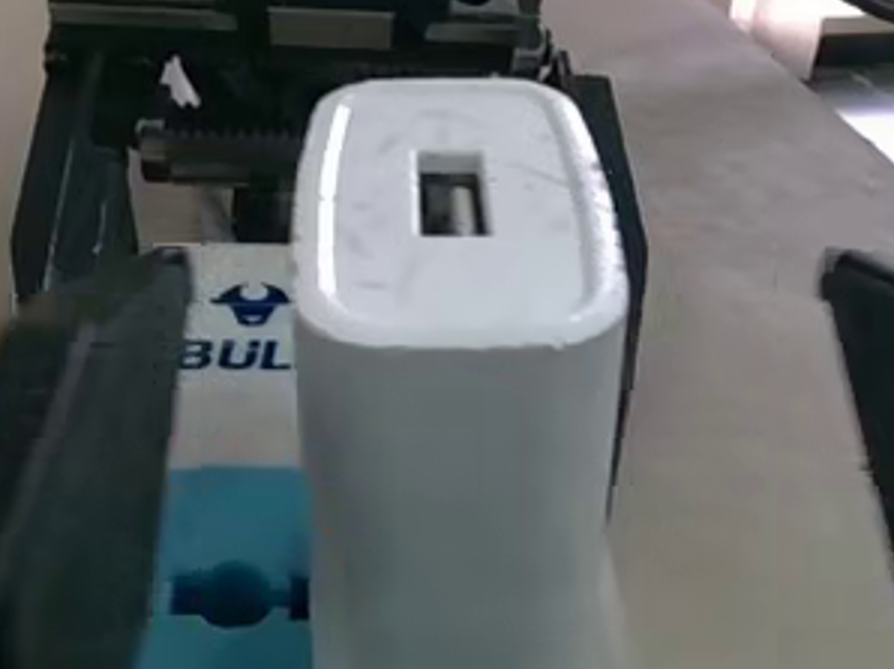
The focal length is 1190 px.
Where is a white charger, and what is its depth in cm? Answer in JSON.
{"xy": [460, 424], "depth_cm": 9.1}
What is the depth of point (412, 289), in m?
0.092
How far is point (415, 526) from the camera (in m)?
0.095
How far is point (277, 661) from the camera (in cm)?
11.6
